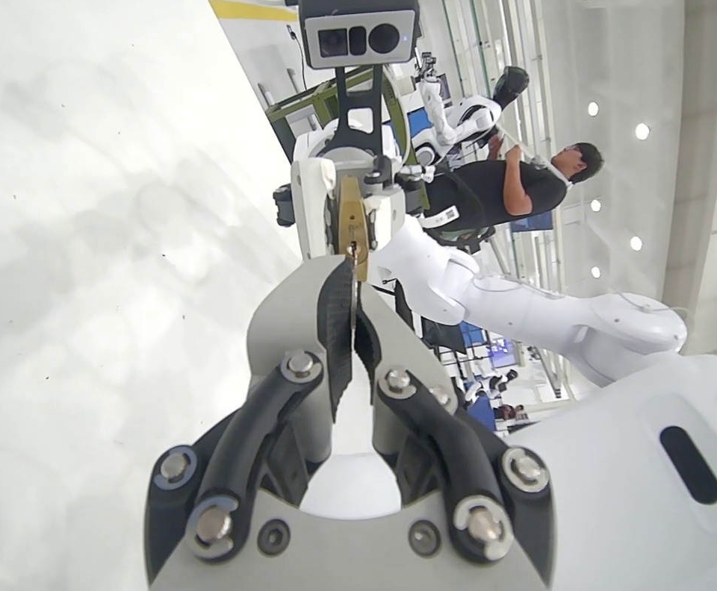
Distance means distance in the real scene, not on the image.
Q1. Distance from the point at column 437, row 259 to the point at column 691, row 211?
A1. About 4.88 m

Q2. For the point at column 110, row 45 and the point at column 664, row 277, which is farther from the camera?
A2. The point at column 664, row 277

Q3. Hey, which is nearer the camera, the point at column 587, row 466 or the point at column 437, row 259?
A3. The point at column 587, row 466

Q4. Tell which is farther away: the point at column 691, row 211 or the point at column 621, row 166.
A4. The point at column 621, row 166

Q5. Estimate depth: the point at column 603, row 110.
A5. About 4.36 m

